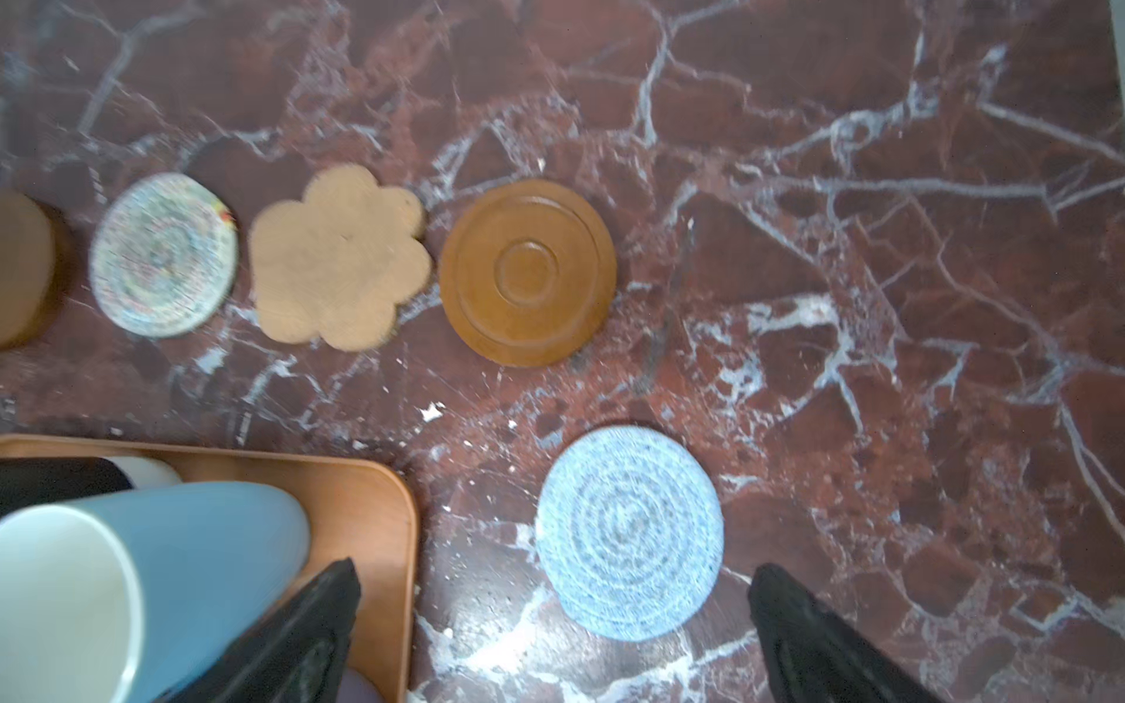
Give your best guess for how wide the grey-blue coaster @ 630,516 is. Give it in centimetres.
10.5 cm
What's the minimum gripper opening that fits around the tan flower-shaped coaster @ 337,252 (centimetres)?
11.8 cm
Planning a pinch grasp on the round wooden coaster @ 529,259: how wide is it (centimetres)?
10.8 cm
